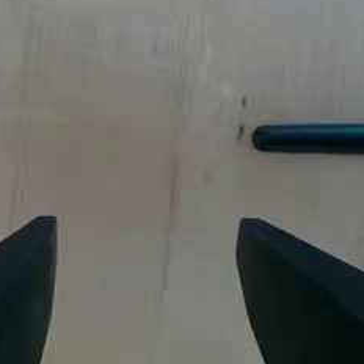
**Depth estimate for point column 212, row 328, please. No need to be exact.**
0.15 m

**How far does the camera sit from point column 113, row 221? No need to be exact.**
0.14 m

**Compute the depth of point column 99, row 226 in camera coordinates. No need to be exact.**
0.14 m

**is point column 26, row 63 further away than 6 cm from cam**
Yep

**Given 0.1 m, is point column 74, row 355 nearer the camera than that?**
Nope

